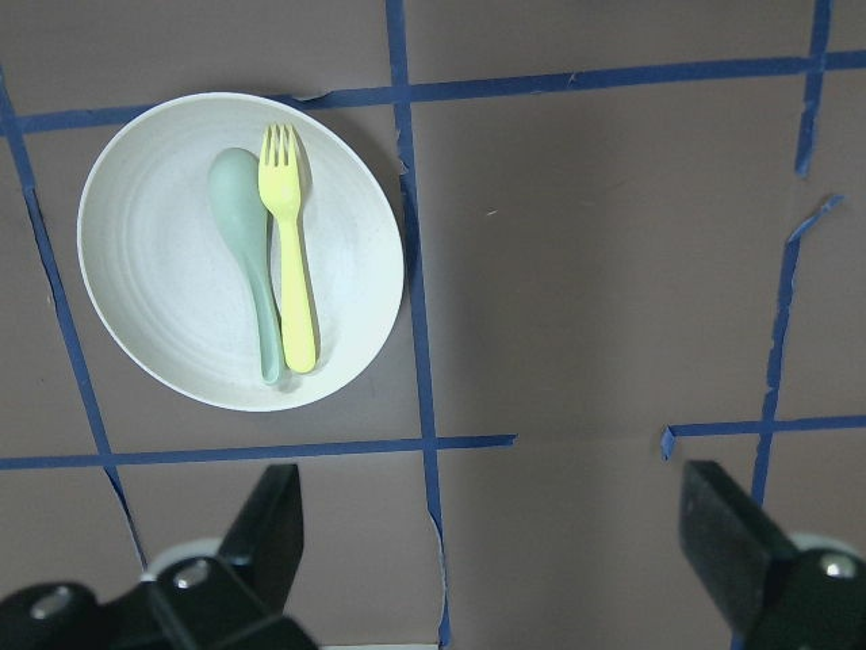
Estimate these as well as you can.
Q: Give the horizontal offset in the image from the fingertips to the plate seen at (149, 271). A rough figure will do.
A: 21 centimeters to the left
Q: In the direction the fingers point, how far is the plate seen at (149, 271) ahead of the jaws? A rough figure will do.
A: approx. 25 centimeters
